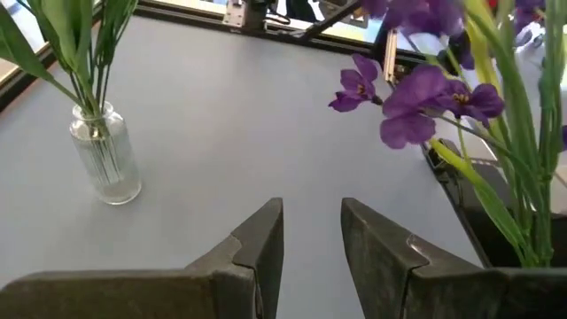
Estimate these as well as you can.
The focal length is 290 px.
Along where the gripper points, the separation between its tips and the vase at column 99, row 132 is 18.8cm.
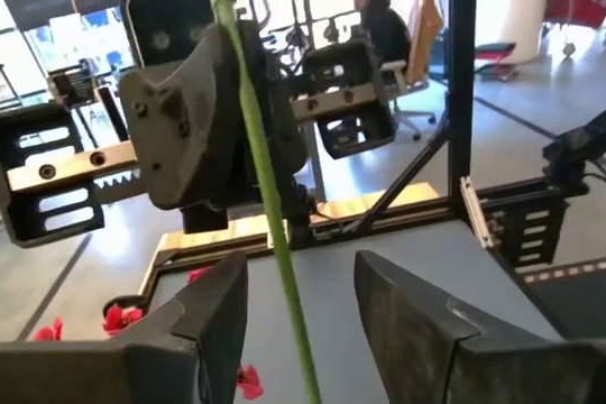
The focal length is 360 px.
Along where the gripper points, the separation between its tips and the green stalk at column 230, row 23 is 1.8cm.
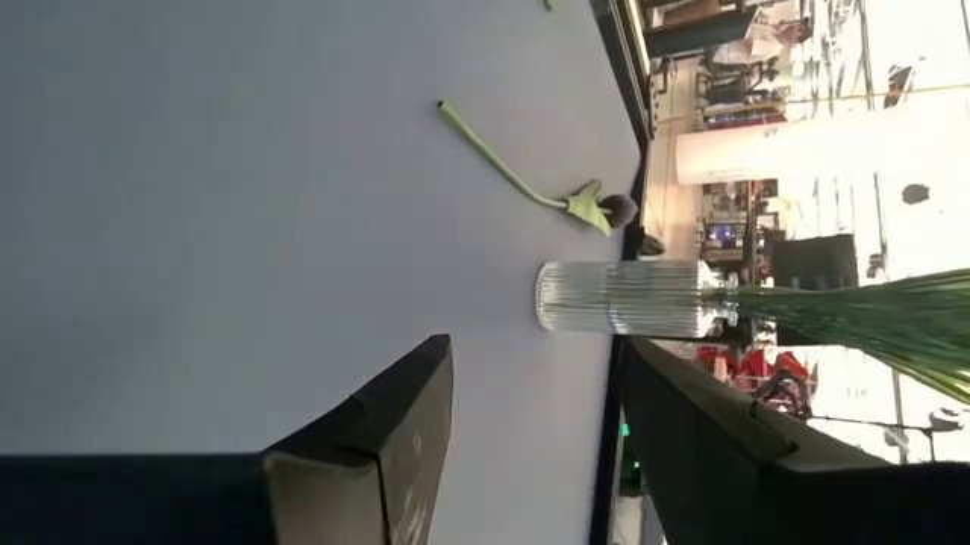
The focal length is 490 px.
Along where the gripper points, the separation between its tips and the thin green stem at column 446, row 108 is 16.9cm.
